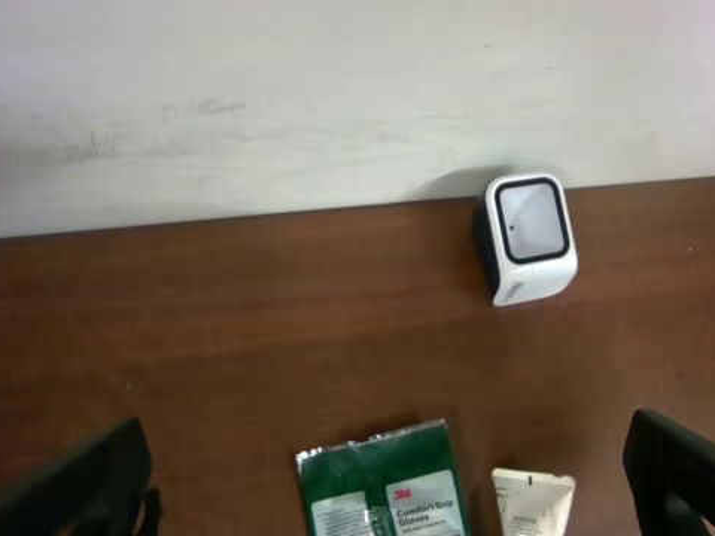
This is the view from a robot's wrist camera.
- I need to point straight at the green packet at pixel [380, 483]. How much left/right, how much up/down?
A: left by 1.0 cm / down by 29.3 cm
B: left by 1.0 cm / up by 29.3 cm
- A
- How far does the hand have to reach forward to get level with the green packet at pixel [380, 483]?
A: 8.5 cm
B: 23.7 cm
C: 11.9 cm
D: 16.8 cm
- B
